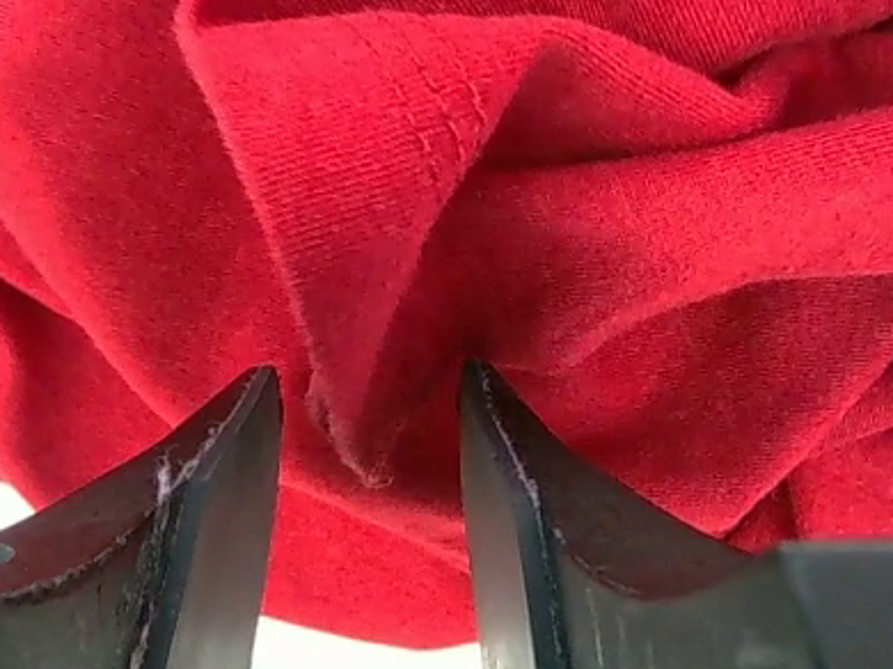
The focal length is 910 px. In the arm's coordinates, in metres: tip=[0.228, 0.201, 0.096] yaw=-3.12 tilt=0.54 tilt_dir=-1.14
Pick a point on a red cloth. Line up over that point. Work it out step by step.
Red cloth: pixel (658, 63)
Spot straight below the gripper: (368, 382)
Gap right in the picture ~ 0.041 m
Gap up in the picture ~ 0.053 m
Picture right, in the arm's axes = (cos(yaw), sin(yaw)) = (cos(-3.12), sin(-3.12)) = (-1.000, -0.022)
Picture up, in the arm's axes = (-sin(yaw), cos(yaw)) = (0.022, -1.000)
Move = gap right * picture right + gap up * picture up = 0.041 * (-1.000, -0.022) + 0.053 * (0.022, -1.000) = (-0.040, -0.054) m
New position = tip + move = (0.228, 0.201) + (-0.040, -0.054) = (0.188, 0.147) m
Length of the move = sqrt((-0.040)**2 + (-0.054)**2) = 0.067 m
Already lined up (within 0.02 m)? 0.067 >= 0.02, so no
